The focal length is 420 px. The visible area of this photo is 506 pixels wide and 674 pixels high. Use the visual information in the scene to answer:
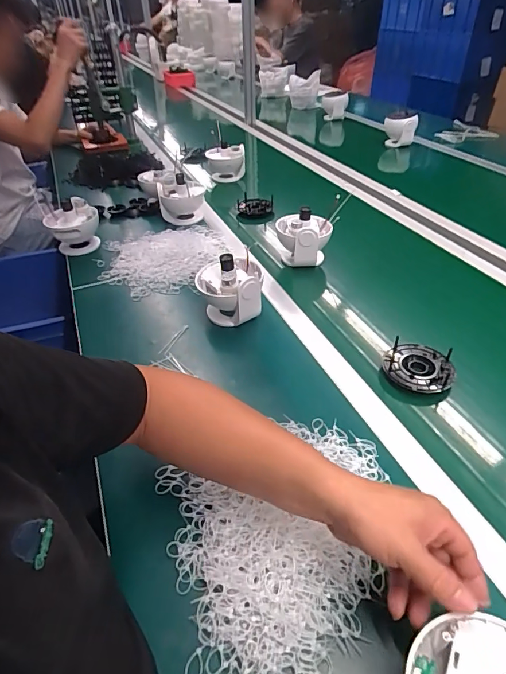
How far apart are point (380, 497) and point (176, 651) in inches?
9.05

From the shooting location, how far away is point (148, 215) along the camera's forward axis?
1100 millimetres

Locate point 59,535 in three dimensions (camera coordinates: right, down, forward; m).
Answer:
(-0.134, 0.137, 0.293)

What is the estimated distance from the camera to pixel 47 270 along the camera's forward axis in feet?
4.200

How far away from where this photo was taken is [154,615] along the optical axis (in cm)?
40.3

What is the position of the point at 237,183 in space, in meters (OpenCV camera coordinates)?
(-0.052, -0.499, 1.353)

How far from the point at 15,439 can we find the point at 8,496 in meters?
0.035

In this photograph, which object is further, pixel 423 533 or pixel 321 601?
pixel 321 601

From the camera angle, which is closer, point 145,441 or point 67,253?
point 145,441

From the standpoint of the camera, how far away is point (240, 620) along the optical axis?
15.24 inches

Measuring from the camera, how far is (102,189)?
49.53 inches

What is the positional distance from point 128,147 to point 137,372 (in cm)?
128.6

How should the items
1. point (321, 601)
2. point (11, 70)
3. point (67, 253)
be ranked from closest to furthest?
point (321, 601), point (67, 253), point (11, 70)

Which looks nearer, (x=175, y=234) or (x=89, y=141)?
(x=175, y=234)

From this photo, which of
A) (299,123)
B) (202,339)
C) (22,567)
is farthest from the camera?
(299,123)

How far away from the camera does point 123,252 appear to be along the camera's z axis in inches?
36.10

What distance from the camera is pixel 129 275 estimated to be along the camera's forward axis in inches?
34.16

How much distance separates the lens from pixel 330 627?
1.263 feet

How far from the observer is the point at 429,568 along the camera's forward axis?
32.9 cm

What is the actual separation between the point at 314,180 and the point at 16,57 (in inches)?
37.56

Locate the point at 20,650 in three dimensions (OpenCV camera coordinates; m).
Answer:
(-0.130, 0.175, 0.238)

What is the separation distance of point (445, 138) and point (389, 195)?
66.8 cm

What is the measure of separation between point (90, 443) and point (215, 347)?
0.380m
